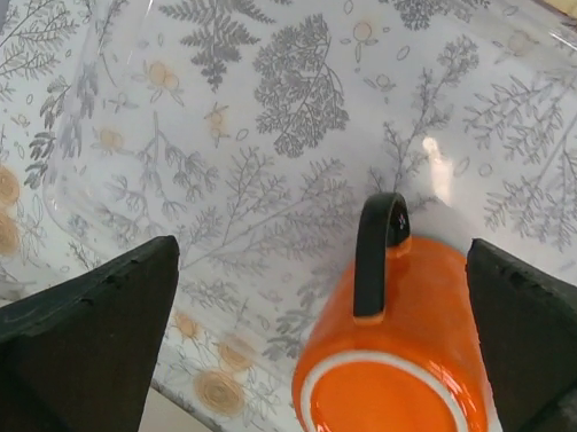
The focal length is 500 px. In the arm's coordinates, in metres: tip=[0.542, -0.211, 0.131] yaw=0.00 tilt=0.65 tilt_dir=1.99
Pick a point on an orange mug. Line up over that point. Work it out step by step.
Orange mug: pixel (389, 378)
Going straight down, the gripper lands at: (390, 159)
Gap right in the picture ≈ 0.019 m
Gap up in the picture ≈ -0.065 m
Picture right, in the arm's axes = (cos(yaw), sin(yaw)) = (cos(0.00), sin(0.00)) = (1.000, 0.000)
Picture up, in the arm's axes = (-sin(yaw), cos(yaw)) = (0.000, 1.000)
Move = gap right × picture right + gap up × picture up = 0.019 × (1.000, 0.000) + (-0.065) × (0.000, 1.000) = (0.019, -0.065) m
Target = tip + move = (0.542, -0.211) + (0.019, -0.065) = (0.561, -0.276) m
Length of the move = √(0.019² + (-0.065)²) = 0.068 m
Lined up before moving (within 0.02 m)? 0.068 ≥ 0.02, so no
